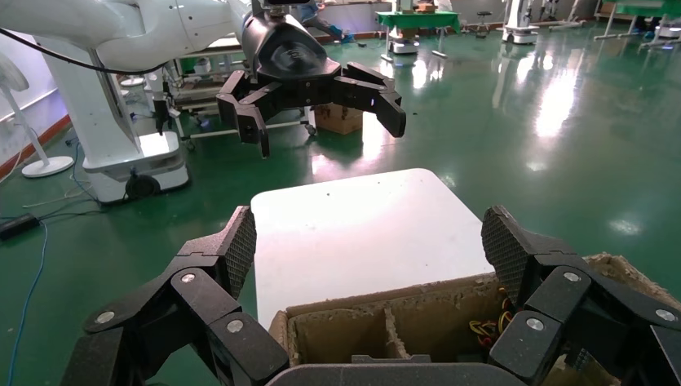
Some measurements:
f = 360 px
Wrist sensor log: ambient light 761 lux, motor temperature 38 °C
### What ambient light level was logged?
761 lux

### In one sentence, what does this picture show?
It shows a robot gripper's view of a cardboard box and a white table, with another robot arm nearby in a large indoor workspace.

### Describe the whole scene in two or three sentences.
A black gripper is held over a divided cardboard box, next to a white tabletop. Another robot arm with a black gripper reaches in from the upper left, on a white base. Behind them is a large room with a shiny green floor, more equipment and some tables with green tops.

### how much farther is pixel 101,203 compared to pixel 90,83
In m, please. Use a full sentence.
The offset in depth of pixel 101,203 relative to pixel 90,83 is 0.39 meters.

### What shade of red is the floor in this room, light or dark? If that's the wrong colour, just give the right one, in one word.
Green

